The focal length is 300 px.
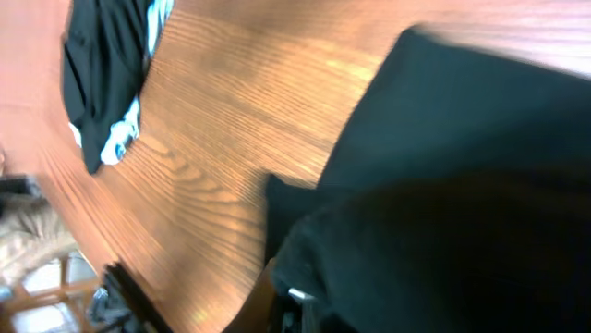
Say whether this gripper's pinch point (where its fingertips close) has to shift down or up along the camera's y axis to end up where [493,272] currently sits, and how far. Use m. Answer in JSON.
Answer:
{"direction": "down", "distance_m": 0.025}

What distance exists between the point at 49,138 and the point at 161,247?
0.43 meters

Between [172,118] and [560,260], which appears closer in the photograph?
[560,260]

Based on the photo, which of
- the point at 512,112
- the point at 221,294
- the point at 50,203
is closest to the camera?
the point at 512,112

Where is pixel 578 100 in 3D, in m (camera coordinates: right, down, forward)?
(0.152, -0.034, 0.158)

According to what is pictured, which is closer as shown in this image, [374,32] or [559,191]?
[559,191]

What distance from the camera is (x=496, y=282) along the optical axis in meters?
0.17

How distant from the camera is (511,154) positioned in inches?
6.83

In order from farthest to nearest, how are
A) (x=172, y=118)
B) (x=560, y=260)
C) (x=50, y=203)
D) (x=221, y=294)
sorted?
(x=50, y=203) > (x=172, y=118) > (x=221, y=294) > (x=560, y=260)

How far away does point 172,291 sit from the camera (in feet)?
1.20

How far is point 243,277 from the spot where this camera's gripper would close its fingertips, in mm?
222

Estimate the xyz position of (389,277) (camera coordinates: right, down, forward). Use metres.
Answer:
(0.057, 0.066, 0.177)

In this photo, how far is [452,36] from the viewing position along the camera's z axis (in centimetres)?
19.3

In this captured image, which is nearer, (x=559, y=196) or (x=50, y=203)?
(x=559, y=196)

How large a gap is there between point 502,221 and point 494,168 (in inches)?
1.24

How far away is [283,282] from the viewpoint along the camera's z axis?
74 millimetres

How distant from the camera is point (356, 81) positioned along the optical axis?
230 millimetres

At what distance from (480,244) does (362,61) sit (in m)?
0.15

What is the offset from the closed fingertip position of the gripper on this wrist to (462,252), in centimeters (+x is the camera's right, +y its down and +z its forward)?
(9.9, 1.6, 7.9)

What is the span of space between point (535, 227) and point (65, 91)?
0.61m

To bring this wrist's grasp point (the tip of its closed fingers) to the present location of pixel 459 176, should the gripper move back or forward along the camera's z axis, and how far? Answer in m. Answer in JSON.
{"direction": "forward", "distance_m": 0.091}

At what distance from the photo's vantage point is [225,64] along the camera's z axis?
31.1 centimetres

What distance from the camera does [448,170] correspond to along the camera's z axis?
0.19 m

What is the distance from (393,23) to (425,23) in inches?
0.86

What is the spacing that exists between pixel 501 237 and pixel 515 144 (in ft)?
0.18

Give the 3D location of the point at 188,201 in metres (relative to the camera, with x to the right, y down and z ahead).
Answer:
(-0.121, 0.041, 0.347)

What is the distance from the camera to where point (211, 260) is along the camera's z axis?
326 millimetres
